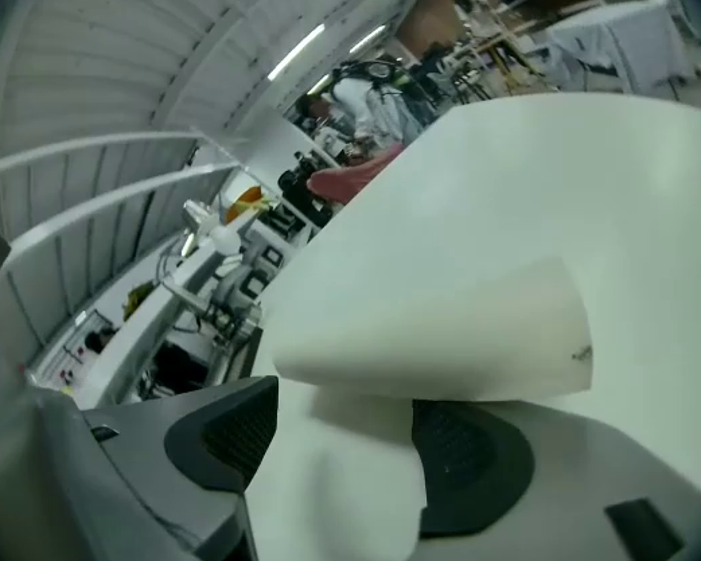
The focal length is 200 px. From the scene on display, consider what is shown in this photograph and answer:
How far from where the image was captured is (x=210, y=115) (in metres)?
2.26

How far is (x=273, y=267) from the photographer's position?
1.24 m

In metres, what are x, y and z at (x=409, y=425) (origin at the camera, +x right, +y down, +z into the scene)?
(0.031, 0.075, 0.090)

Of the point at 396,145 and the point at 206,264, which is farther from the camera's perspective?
the point at 396,145

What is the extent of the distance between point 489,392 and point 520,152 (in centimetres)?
19.8

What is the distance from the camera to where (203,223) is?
0.29 meters

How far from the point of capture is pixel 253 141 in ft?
12.81

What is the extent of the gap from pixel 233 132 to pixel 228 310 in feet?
14.34

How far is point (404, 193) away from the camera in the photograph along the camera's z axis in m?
0.26

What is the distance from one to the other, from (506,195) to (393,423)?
0.17 m

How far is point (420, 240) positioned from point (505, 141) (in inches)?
5.80

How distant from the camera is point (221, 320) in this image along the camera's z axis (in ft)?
1.33

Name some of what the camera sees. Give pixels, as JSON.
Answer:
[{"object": "pale roll", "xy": [443, 326]}]

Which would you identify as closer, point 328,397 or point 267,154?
point 328,397

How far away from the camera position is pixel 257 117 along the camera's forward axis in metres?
3.71

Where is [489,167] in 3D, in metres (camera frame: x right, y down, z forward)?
(0.133, -0.108, 0.158)

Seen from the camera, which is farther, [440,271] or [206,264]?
[206,264]

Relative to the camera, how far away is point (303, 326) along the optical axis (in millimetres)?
246
